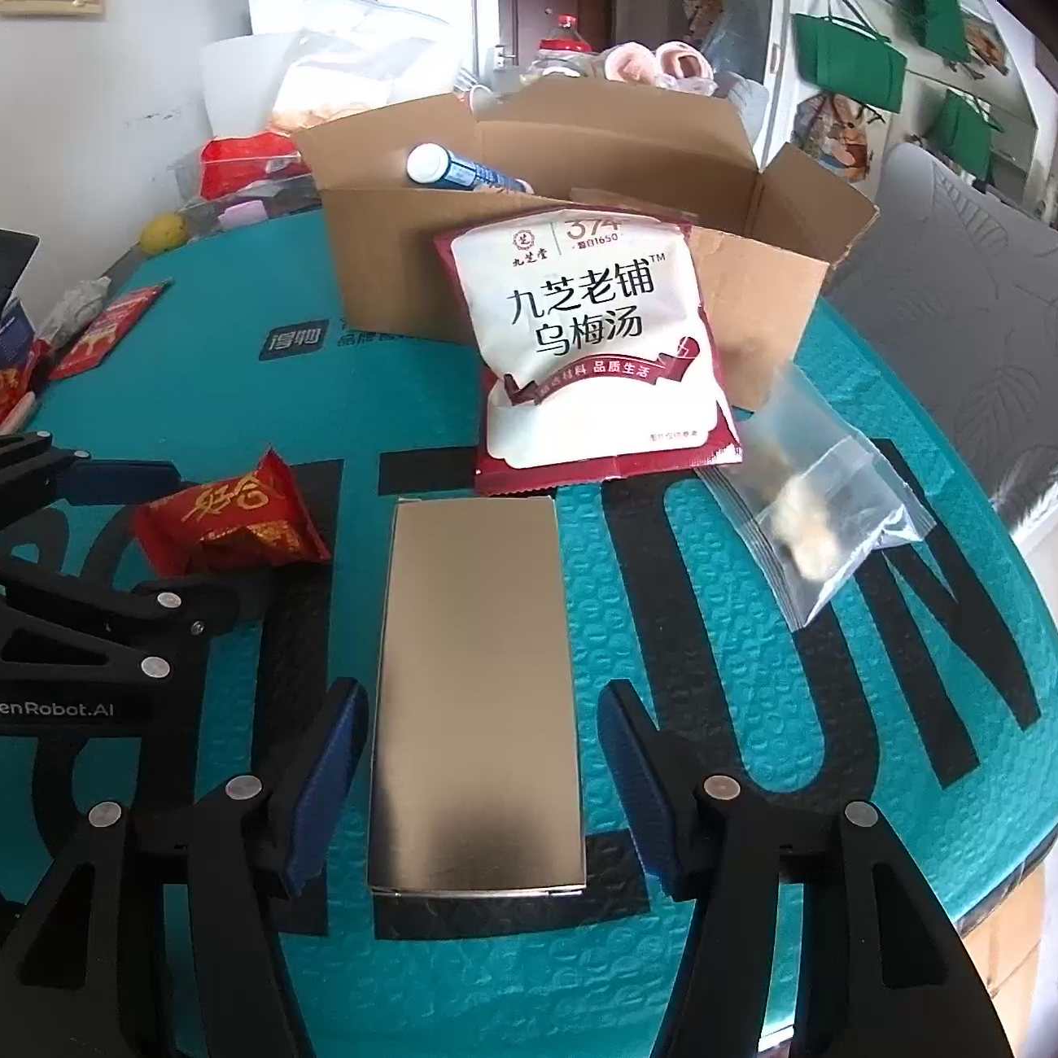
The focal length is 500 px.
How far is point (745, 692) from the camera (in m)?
0.140
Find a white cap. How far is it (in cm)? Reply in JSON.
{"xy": [427, 163], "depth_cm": 23.9}
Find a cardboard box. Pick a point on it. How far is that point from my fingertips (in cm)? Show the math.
Where the fingertips would meet: pixel (487, 694), depth ~ 12.9 cm
Cardboard box: pixel (477, 810), depth ~ 9.7 cm
Forward = object depth - fingertip depth = 9.7 - 12.9 = -3.2 cm
Right of the fingertips ~ -0.2 cm
Down from the fingertips ~ 1.8 cm
Straight-line distance = sqrt(forward**2 + right**2 + down**2) = sqrt((-3.2)**2 + (-0.2)**2 + 1.8**2) = 3.7 cm
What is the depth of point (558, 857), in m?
0.091
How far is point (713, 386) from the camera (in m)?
0.155
